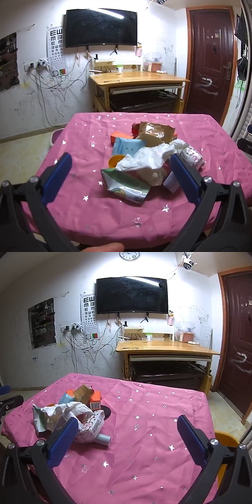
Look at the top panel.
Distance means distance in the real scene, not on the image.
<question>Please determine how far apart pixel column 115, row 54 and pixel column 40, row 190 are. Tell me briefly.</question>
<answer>About 1.71 m apart.</answer>
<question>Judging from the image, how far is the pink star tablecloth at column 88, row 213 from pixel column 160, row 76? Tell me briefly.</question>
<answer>Around 1.50 m.</answer>
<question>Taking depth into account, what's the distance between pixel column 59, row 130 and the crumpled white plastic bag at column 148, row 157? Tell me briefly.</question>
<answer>Approximately 1.58 m.</answer>
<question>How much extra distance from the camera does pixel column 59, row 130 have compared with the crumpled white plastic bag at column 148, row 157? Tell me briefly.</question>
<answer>Just about 1.26 m.</answer>
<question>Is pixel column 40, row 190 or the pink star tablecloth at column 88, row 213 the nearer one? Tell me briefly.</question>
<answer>That's pixel column 40, row 190.</answer>
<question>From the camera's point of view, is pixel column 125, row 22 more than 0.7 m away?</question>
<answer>Yes</answer>
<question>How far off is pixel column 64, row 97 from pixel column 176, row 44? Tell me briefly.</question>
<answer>Roughly 2.12 m.</answer>
